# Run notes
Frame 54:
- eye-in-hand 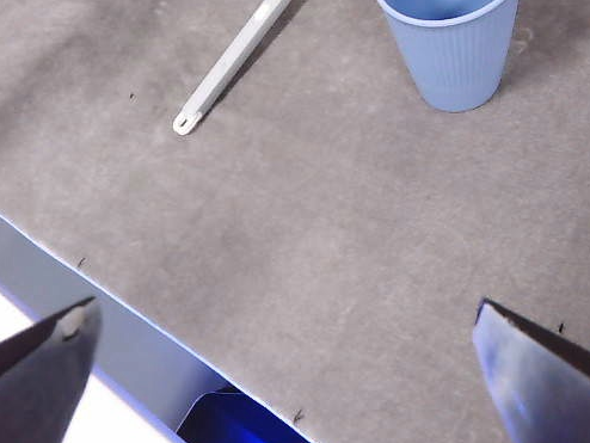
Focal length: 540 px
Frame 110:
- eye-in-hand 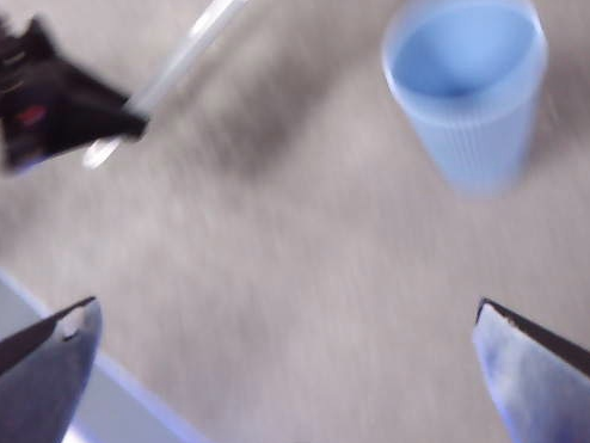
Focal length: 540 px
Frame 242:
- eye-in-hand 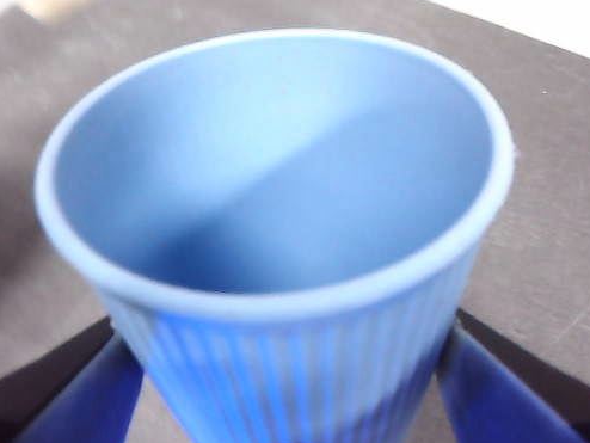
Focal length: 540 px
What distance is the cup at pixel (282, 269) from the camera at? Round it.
15 cm
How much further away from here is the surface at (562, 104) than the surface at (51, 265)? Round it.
22 cm
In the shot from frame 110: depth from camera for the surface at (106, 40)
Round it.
60 cm
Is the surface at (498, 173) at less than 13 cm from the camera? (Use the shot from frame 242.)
yep
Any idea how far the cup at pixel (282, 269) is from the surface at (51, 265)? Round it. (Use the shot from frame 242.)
28 cm
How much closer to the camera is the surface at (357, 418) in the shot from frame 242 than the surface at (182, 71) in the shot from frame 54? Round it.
39 cm
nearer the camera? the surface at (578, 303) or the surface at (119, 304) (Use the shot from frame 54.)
the surface at (578, 303)
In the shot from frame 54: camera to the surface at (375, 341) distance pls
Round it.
34 cm
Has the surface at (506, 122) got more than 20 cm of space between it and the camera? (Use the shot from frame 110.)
yep
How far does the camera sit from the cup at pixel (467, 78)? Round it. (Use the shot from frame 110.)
33 cm
